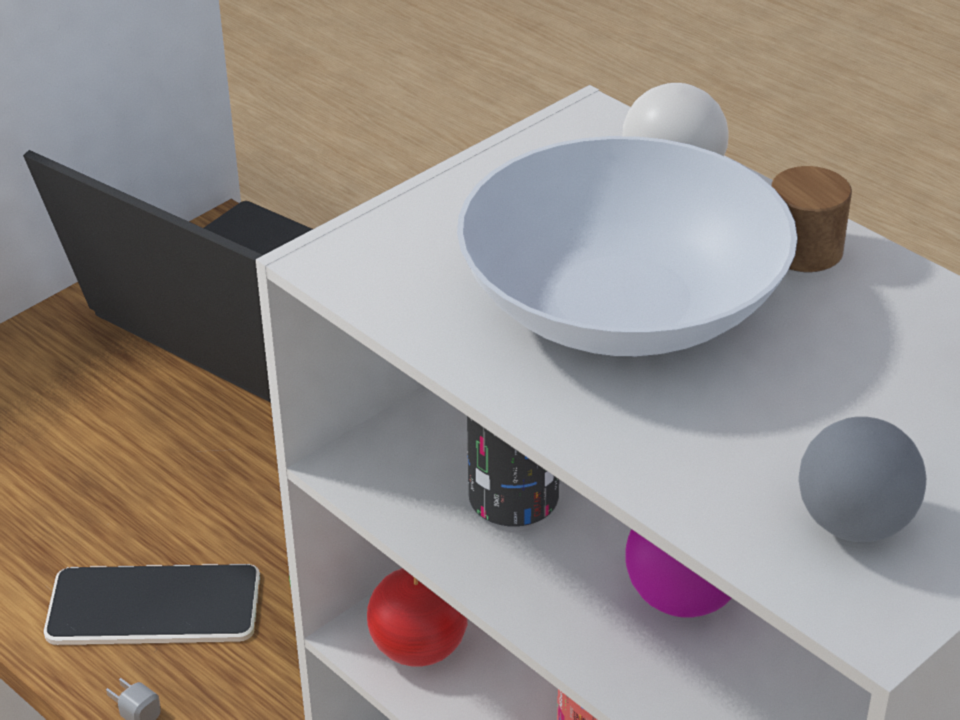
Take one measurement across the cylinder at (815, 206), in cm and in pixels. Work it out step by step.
Actual span ≈ 5.7 cm
Opposite edges: (807, 166), (828, 268)
Apparent span = √((828 − 807)² + (268 − 166)²) = 104 px
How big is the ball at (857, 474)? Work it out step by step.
Actual span ≈ 5.6 cm
Opposite edges: (818, 435), (907, 524)
Apparent span = √((907 − 818)² + (524 − 435)²) = 126 px
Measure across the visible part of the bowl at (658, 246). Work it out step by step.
Actual span ≈ 17.1 cm
Opposite edges: (460, 246), (795, 246)
Apparent span = 795 − 460 = 335 px
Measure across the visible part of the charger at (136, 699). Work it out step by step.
Actual span ≈ 3.5 cm
Opposite edges: (112, 699), (158, 699)
Apparent span = 158 − 112 = 46 px
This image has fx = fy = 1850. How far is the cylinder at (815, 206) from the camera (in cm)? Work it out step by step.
Distance = focal length × actual span ÷ apparent span = 1850 × 5.7 ÷ 104 = 101.4 cm
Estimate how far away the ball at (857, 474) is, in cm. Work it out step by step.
Distance = focal length × actual span ÷ apparent span = 1850 × 5.6 ÷ 126 = 82.2 cm
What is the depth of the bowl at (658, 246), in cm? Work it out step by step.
Distance = focal length × actual span ÷ apparent span = 1850 × 17.1 ÷ 335 = 94.4 cm
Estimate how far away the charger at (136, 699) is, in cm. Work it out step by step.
Distance = focal length × actual span ÷ apparent span = 1850 × 3.5 ÷ 46 = 140.8 cm
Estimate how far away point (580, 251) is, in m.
1.013
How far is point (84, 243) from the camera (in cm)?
163.2
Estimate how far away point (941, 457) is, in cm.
88.8
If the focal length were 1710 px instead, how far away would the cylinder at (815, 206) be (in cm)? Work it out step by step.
Distance = focal length × actual span ÷ apparent span = 1710 × 5.7 ÷ 104 = 93.7 cm
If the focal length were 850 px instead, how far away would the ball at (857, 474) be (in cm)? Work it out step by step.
Distance = focal length × actual span ÷ apparent span = 850 × 5.6 ÷ 126 = 37.8 cm
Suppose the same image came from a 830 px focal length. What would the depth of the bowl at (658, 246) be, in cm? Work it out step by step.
Distance = focal length × actual span ÷ apparent span = 830 × 17.1 ÷ 335 = 42.4 cm
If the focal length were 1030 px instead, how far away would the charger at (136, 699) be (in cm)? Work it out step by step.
Distance = focal length × actual span ÷ apparent span = 1030 × 3.5 ÷ 46 = 78.4 cm
